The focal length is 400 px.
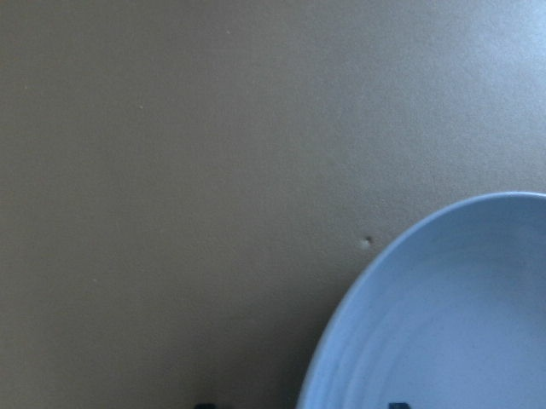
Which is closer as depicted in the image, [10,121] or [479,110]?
[10,121]

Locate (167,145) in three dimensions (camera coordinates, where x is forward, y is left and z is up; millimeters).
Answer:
(165, 44, 26)

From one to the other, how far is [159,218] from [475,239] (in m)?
0.138

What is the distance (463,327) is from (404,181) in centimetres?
7.2

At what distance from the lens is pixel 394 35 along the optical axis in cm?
20.9

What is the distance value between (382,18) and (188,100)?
11.4 centimetres

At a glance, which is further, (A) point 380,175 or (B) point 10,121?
(A) point 380,175

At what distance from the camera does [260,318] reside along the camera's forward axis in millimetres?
162

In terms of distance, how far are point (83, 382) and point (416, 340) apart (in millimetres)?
135

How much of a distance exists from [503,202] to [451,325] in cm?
5.9

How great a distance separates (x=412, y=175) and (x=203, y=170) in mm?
102

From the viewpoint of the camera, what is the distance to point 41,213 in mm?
148

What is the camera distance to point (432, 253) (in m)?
0.176

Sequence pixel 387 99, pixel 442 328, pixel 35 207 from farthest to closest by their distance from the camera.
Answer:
1. pixel 387 99
2. pixel 442 328
3. pixel 35 207

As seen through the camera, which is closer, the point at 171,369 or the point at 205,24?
the point at 171,369

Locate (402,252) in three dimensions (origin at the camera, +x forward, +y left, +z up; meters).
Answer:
(0.171, -0.056, -0.020)

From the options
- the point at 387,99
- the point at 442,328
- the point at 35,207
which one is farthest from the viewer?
the point at 387,99

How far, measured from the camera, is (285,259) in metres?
0.170

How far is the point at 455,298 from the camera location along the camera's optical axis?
0.181 meters

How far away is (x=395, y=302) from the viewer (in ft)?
0.565

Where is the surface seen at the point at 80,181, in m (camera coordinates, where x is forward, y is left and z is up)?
(0.153, 0.075, 0.010)

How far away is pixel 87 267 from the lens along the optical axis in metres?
0.148

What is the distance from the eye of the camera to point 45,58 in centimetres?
15.9
